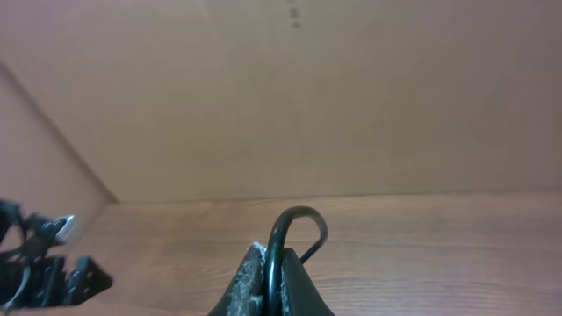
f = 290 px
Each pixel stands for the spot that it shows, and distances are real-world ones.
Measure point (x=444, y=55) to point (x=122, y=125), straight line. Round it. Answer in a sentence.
The real-world distance between point (x=444, y=55) and point (x=122, y=125) is approximately 89 centimetres.
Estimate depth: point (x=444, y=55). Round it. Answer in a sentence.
Along the camera's viewing axis, point (x=444, y=55) is 56 centimetres out.
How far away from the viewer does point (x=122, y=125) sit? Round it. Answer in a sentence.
The depth of point (x=122, y=125) is 89 centimetres.
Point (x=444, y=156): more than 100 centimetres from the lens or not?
no
